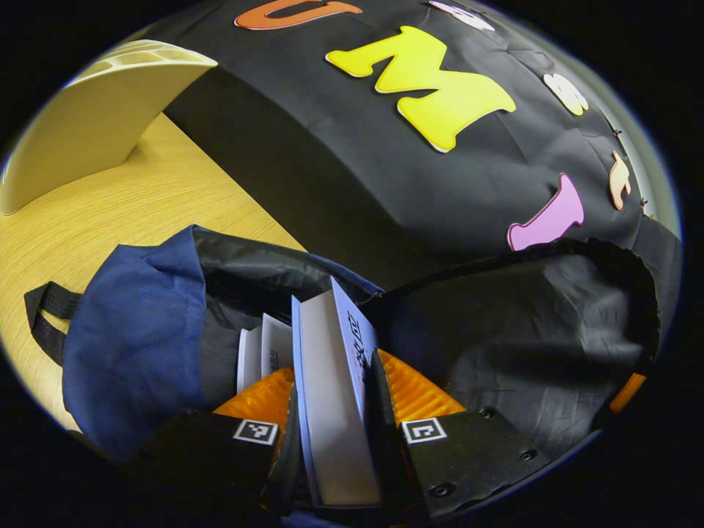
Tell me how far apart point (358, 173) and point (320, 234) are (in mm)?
149

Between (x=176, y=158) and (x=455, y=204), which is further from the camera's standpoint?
(x=455, y=204)

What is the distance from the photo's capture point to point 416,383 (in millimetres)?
103

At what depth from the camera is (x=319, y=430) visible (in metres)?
0.080

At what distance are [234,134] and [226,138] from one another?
1.9 centimetres

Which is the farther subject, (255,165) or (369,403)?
(255,165)

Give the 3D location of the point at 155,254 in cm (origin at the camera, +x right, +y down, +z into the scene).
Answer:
(-15.0, -0.9, 13.1)

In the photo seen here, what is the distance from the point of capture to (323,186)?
392 mm

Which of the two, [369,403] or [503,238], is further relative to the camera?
[503,238]

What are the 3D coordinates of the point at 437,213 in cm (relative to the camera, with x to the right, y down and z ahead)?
(16.1, -10.6, 40.6)

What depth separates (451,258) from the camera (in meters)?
0.430

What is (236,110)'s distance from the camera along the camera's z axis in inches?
12.07

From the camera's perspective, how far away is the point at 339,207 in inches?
16.18

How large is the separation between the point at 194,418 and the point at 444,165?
0.484 metres

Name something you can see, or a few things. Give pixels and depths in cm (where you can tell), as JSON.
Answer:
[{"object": "pale blue book", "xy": [333, 411], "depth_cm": 8.7}, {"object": "navy schoolbag", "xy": [131, 345]}, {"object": "wooden table", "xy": [113, 213]}, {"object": "cream bookshelf", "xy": [91, 125]}]

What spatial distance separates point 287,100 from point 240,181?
20.0 centimetres

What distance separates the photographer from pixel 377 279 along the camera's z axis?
46.8 centimetres

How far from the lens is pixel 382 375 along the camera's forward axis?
0.374ft
